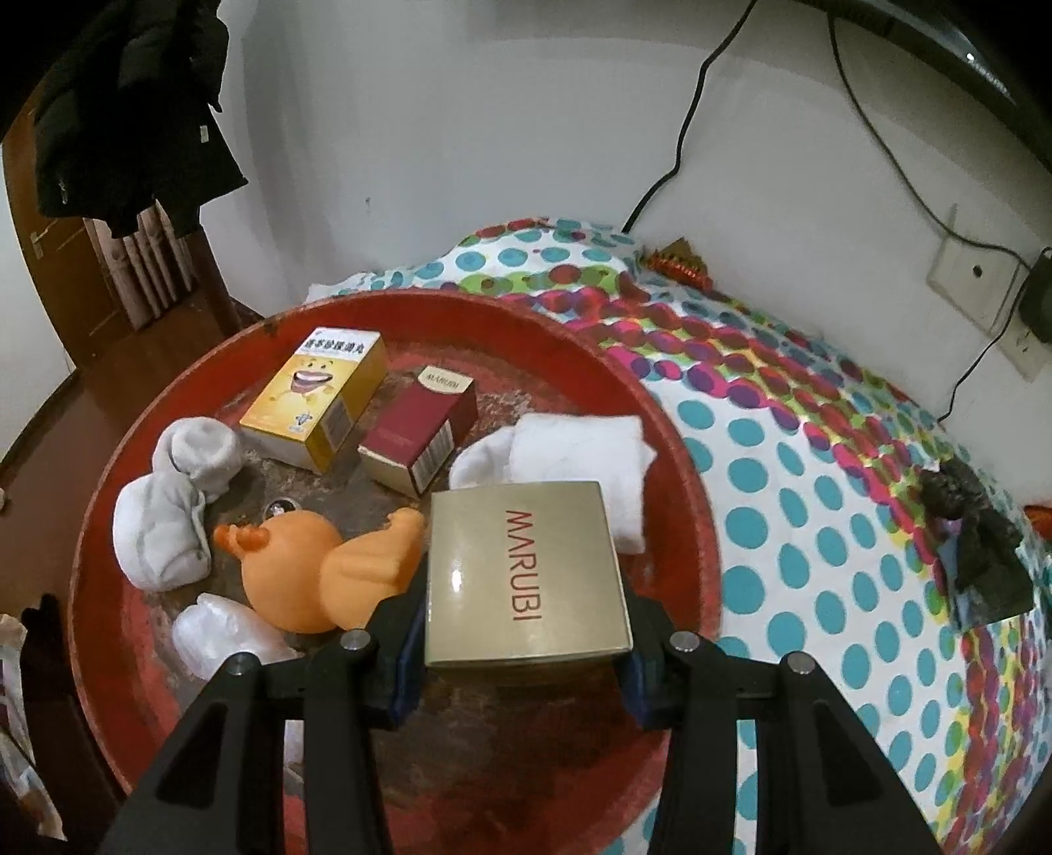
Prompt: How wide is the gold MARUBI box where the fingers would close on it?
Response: approximately 4 centimetres

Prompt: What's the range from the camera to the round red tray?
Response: approximately 14 centimetres

